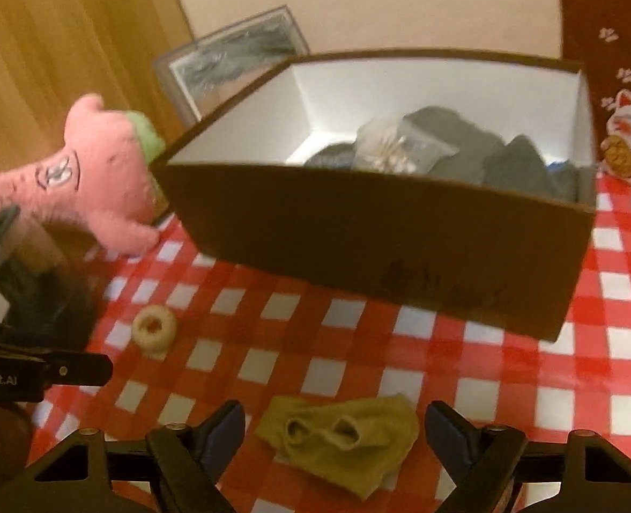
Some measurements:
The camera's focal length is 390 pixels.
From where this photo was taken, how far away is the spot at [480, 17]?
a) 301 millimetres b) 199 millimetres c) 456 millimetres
c)
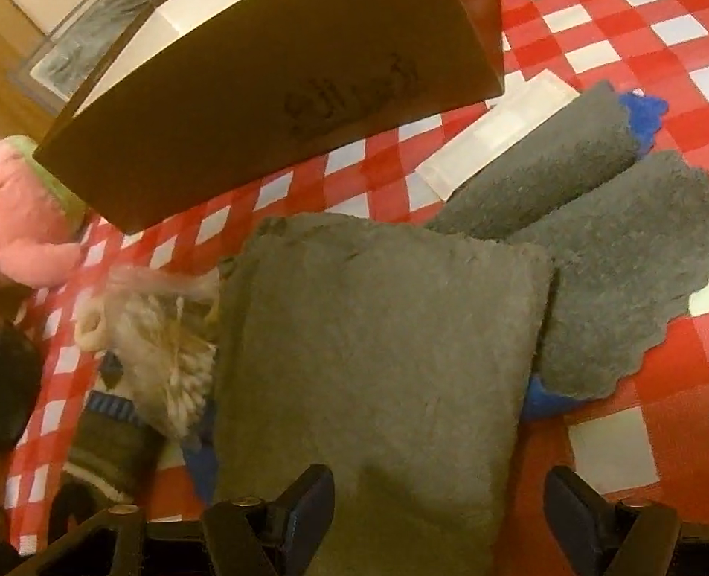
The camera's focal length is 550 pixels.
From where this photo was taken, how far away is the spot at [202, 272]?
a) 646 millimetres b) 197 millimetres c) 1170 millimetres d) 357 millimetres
d)
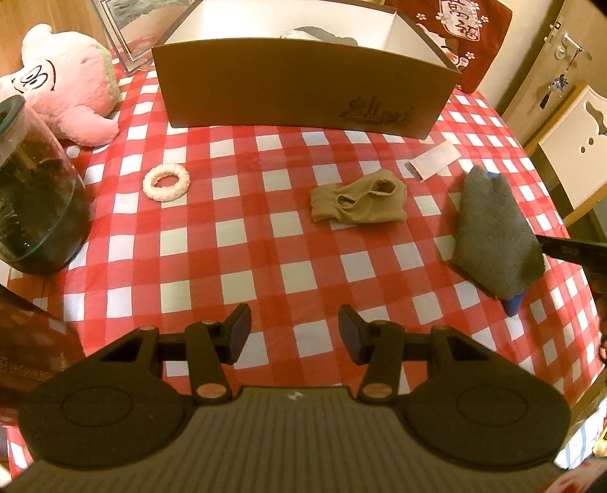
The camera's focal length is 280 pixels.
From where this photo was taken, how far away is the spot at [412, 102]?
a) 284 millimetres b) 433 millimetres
a)
